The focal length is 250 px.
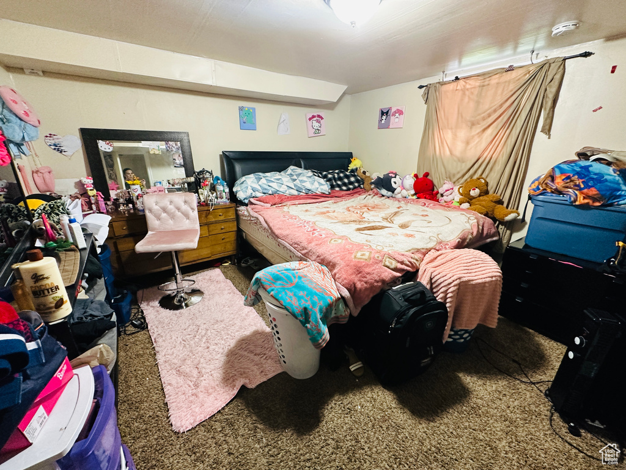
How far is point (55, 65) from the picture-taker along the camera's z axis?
2096 millimetres

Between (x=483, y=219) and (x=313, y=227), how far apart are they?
166cm

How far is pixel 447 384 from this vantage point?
1538 mm

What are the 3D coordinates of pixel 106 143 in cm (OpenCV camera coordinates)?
(-214, -95, 257)

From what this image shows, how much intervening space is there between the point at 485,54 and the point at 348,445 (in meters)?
3.40

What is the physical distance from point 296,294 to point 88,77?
9.86 ft

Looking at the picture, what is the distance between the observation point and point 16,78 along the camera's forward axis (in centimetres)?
216

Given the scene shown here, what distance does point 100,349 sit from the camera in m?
1.22

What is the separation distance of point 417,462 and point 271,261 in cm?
173

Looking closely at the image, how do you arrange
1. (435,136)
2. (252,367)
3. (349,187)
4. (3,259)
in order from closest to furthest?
(3,259) < (252,367) < (435,136) < (349,187)

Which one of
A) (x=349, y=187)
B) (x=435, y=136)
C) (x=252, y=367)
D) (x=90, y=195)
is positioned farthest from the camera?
(x=349, y=187)

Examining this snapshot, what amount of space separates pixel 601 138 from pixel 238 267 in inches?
146

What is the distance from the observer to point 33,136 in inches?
89.4

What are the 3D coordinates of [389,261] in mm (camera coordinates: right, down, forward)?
(470, 164, 1535)

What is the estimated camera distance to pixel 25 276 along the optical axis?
2.96ft

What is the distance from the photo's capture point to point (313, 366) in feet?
5.13

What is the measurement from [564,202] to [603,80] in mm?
1151

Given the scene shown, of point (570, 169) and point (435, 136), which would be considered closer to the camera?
point (570, 169)

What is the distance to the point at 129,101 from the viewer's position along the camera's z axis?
2.64 meters

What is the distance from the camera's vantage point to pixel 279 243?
7.00ft

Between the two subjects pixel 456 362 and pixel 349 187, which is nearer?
pixel 456 362

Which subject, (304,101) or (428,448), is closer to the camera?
(428,448)

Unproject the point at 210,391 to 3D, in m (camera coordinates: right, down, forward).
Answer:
(-0.61, 0.93, 1.49)
